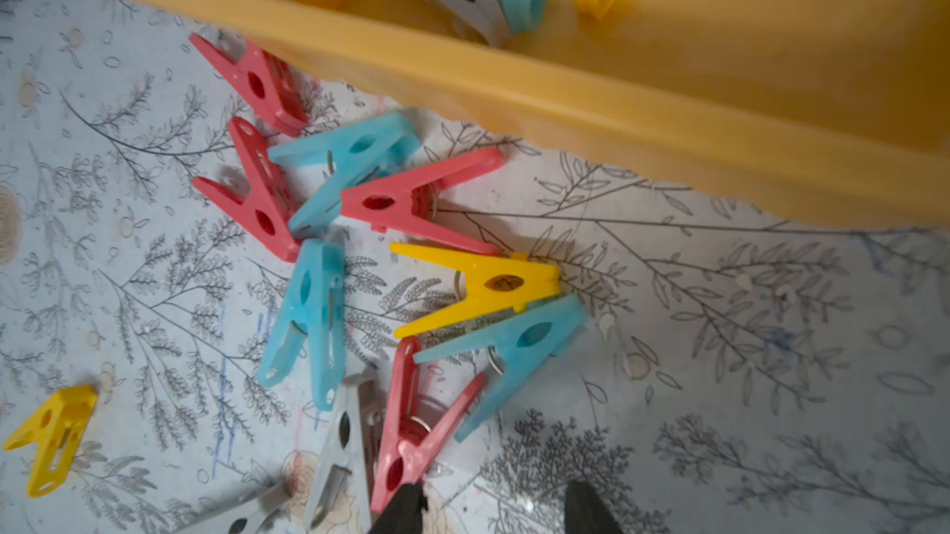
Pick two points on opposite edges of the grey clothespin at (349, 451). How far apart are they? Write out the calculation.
Physical size: about 1.9 cm
Edges: (321, 448), (376, 454)
Apparent size = sqrt((376 - 321)^2 + (454 - 448)^2) = 55 px
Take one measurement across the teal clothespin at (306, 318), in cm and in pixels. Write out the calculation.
Physical size: about 2.3 cm
Edges: (280, 309), (343, 331)
Apparent size = sqrt((343 - 280)^2 + (331 - 309)^2) = 67 px
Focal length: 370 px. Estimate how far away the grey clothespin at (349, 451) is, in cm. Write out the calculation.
Distance = focal length * physical size / apparent size = 370 * 1.9 / 55 = 12.8 cm
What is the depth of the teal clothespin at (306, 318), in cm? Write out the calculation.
Distance = focal length * physical size / apparent size = 370 * 2.3 / 67 = 12.7 cm
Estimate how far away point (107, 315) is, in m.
0.176
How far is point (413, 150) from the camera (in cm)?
12.9
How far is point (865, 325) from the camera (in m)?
0.097
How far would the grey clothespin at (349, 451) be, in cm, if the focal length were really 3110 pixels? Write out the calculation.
Distance = focal length * physical size / apparent size = 3110 * 1.9 / 55 = 107.4 cm
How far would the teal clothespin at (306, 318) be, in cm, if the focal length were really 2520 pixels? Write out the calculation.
Distance = focal length * physical size / apparent size = 2520 * 2.3 / 67 = 86.5 cm
